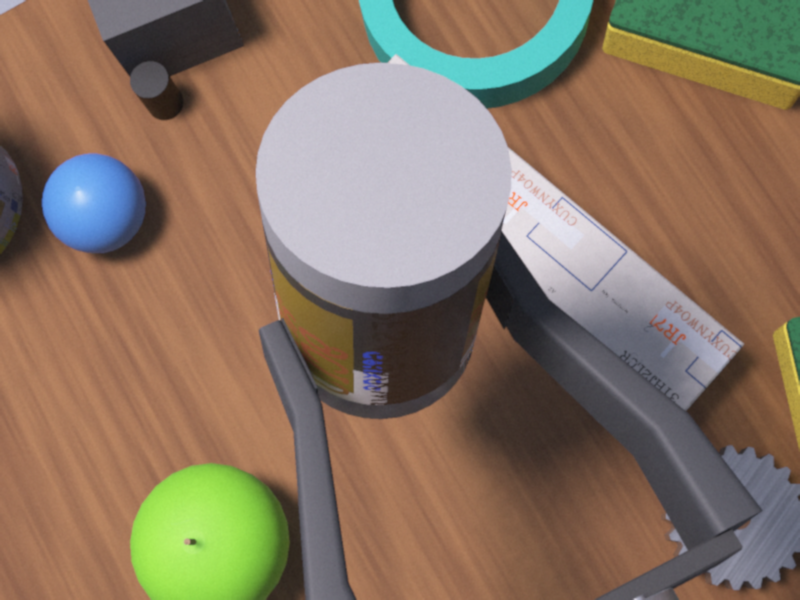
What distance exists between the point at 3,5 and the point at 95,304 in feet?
2.894

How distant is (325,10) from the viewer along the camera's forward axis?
0.540 m

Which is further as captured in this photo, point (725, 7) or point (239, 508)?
point (725, 7)

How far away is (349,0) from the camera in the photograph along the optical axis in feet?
1.772

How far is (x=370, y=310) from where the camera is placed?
0.273 metres

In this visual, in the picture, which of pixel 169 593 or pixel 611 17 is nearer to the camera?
pixel 169 593

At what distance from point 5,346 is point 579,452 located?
254 millimetres

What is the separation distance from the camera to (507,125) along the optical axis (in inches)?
20.57

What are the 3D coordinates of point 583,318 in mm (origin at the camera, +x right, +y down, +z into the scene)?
(73, 7, 467)

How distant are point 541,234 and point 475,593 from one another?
0.490 feet

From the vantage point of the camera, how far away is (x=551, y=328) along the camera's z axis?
321 millimetres

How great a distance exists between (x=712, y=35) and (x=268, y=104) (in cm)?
19.6

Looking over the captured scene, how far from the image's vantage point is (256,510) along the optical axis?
17.61 inches

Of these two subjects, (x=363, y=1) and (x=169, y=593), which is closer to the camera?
(x=169, y=593)

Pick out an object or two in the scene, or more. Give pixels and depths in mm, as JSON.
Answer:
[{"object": "ball", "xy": [94, 203], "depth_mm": 484}]

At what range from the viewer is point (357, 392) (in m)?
0.329

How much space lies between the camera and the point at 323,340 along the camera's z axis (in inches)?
11.86

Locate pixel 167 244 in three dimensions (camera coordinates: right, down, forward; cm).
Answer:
(-10.3, -2.5, 52.1)
